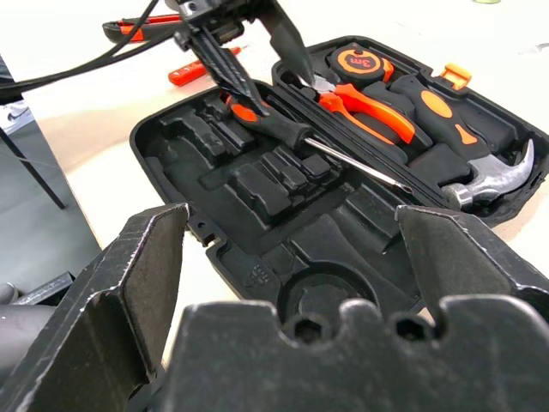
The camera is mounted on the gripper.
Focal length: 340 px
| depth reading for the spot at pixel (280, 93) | 309 mm. |
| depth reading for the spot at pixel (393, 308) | 185 mm. |
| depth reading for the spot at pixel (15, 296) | 977 mm. |
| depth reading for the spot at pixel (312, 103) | 303 mm. |
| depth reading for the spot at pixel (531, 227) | 251 mm. |
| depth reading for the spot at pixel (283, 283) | 208 mm. |
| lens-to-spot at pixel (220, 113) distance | 299 mm. |
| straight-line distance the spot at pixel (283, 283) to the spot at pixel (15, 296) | 1094 mm. |
